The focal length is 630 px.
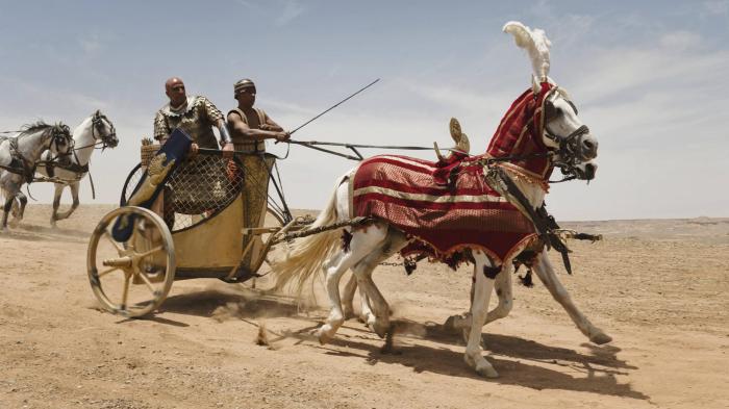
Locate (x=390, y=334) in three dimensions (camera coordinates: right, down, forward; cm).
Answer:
(24, 125, 604)

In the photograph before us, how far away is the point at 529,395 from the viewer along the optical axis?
187 inches

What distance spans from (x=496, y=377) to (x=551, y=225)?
1625 mm

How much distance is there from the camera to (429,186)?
5.57m

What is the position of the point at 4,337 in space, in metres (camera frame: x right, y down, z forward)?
(-2.66, 0.98, 4.65)

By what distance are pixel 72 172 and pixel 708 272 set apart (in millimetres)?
14268

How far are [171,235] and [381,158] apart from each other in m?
2.22

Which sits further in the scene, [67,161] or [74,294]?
[67,161]

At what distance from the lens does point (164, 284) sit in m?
5.89

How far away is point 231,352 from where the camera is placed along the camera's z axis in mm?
5180

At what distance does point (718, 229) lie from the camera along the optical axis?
2927 centimetres

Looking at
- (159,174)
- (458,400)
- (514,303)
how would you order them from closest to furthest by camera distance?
(458,400)
(159,174)
(514,303)

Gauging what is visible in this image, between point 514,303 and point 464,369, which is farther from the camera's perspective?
point 514,303

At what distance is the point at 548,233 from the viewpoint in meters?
5.34

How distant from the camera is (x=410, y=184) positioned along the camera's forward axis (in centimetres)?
567

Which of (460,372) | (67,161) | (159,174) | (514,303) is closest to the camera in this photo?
(460,372)

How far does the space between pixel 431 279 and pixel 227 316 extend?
5068 millimetres

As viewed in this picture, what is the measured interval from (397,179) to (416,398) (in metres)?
2.05

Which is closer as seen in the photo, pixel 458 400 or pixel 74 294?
pixel 458 400

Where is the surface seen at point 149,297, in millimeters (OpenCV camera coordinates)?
(-2629, 1133, 7695)

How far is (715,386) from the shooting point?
201 inches

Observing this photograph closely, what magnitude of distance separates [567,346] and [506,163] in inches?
95.7

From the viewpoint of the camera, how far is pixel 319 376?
475 cm
